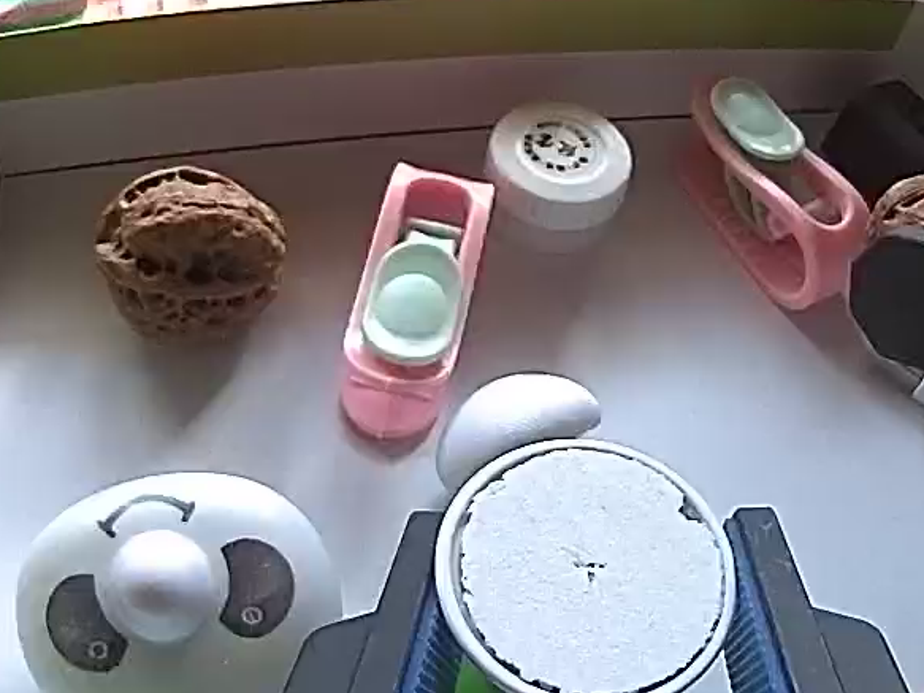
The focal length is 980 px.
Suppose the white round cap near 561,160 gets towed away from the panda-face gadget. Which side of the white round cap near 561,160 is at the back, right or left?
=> left
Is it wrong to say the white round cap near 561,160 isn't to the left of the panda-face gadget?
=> no
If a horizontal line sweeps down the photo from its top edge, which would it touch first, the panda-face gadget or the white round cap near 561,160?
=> the white round cap
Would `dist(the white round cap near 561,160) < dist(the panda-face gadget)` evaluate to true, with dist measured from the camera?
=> no
